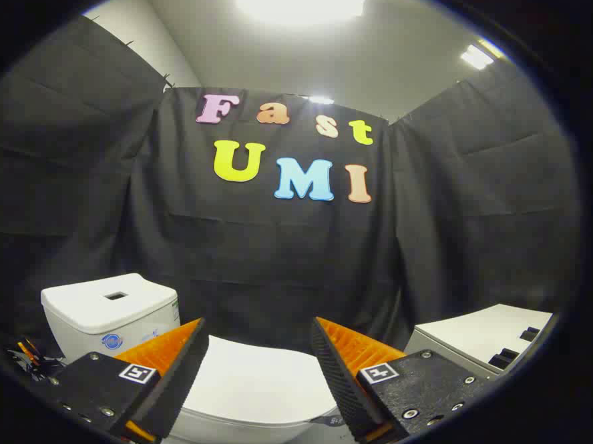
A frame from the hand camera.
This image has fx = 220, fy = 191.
Q1. distance from camera to the cistern at pixel (109,315)? I need it in feet. Digits only.
A1. 0.7

Q2. Measure the closed toilet lid at pixel (260,388) to the surface at (159,289), straight line. I need it in feet. Digits only.
A2. 1.2

Q3. What depth does the camera see the closed toilet lid at pixel (260,388) at? I need it in feet. Digits only.
A3. 1.1

Q4. Is it more than 3 ft from the camera to the surface at (279,153)? Reply YES or NO.
A4. YES.

Q5. From where the camera sits, does the surface at (202,77) lie nearer than the surface at (314,233)? Reply YES or NO.
A5. NO.

Q6. Range to the surface at (159,289)? I need it in feet. Digits only.
A6. 1.4

Q7. Find the depth of the surface at (313,198). I need it in feet. Digits only.
A7. 4.3

